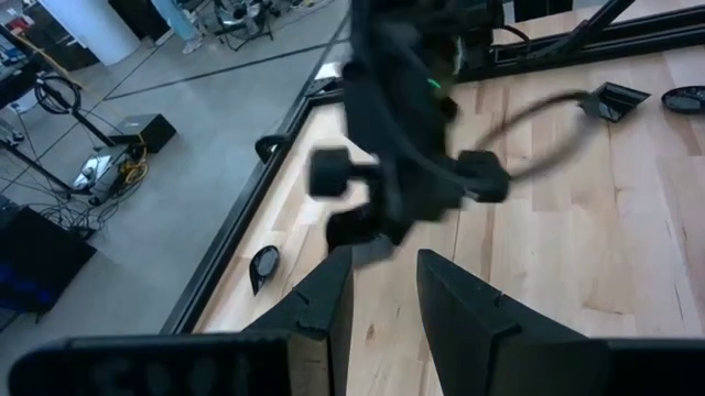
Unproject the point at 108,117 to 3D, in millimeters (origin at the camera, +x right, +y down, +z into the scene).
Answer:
(-2677, -913, 3825)

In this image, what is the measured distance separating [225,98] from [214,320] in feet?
10.153

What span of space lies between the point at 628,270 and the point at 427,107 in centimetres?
30.0

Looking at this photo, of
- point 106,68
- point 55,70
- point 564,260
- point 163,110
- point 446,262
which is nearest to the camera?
point 446,262

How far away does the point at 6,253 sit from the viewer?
195.8 centimetres

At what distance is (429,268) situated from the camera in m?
0.091

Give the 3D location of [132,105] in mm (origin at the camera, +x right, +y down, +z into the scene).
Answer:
(-2481, -1073, 3934)

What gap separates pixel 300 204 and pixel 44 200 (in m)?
3.243

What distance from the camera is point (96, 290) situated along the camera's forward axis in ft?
6.967

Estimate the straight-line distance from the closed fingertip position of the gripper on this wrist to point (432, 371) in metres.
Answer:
0.308

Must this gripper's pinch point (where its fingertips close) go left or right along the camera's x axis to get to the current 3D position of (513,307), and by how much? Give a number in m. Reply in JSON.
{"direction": "right", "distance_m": 0.021}

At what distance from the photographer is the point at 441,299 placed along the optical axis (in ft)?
0.276

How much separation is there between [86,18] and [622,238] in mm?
5862

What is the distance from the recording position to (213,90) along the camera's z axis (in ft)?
11.313

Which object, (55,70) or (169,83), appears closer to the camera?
(55,70)

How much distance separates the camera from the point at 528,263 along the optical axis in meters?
0.400

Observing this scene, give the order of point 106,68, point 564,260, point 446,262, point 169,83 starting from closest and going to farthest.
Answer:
point 446,262 < point 564,260 < point 169,83 < point 106,68

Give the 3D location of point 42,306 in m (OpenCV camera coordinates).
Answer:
(-1.873, 0.629, 2.110)

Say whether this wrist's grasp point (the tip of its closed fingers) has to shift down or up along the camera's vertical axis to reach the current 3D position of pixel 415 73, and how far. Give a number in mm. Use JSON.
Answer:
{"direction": "up", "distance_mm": 94}

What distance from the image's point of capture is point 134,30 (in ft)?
15.761

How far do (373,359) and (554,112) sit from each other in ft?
1.425

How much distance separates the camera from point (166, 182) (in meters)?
2.663

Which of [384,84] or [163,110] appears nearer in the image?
[384,84]

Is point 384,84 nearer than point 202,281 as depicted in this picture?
Yes

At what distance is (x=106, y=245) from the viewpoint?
239.5 centimetres

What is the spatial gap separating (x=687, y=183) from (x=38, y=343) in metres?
2.822

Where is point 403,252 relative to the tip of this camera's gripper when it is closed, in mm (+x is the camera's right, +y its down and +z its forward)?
(53, 49, 362)
